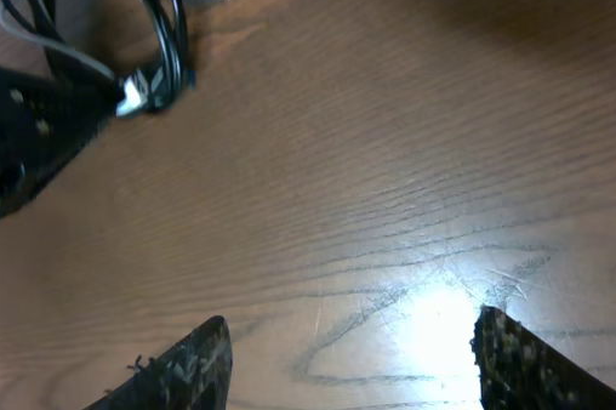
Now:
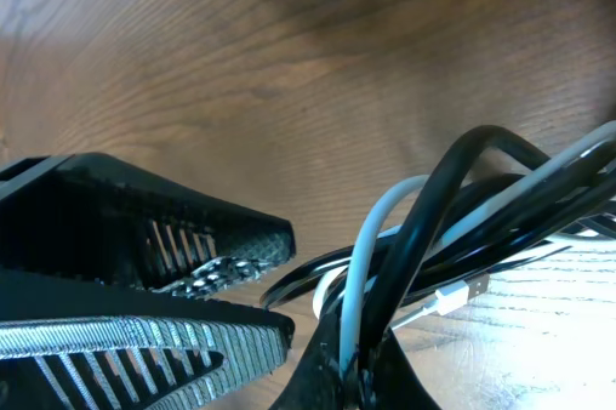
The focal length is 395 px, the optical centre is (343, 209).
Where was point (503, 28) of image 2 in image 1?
[240, 67]
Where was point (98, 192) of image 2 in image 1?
moved
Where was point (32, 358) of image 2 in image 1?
out of view
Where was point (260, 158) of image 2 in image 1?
[67, 195]
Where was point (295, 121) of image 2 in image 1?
[96, 156]
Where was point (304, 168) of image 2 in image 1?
[110, 197]
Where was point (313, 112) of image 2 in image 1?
[111, 145]
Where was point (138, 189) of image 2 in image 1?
moved
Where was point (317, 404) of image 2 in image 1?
on the gripper
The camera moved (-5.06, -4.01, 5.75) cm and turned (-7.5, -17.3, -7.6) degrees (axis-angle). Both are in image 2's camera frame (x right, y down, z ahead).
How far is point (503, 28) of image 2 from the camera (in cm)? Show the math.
In image 1: (240, 67)
Lens distortion: small
With the camera's turn undone = (240, 67) rotated by (7.5, 17.3, 7.6) degrees = (383, 5)
Shift in x = 383 - 503 = -120 px
Pixels from centre = 383 - 343 = 40 px
Depth = (focal length · move right - pixels from centre · move ahead) / shift = (395 · (-5.06) - 40 · 5.75) / (-120) = (-1998.7 - 230) / (-120) = -2228.7 / (-120) = 18.6 cm
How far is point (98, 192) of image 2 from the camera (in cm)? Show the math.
In image 1: it moved, so can't triangulate
Depth by eye ≈ 12.6 cm
